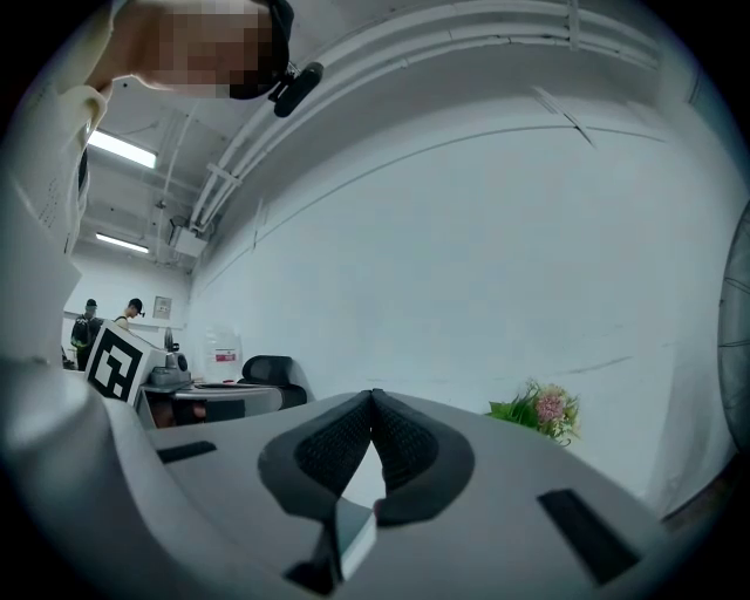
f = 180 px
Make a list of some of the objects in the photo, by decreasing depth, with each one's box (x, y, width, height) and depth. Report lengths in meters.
clear plastic bag: [204, 325, 39, 58]; 1.095 m
black office chair: [238, 355, 69, 55]; 0.837 m

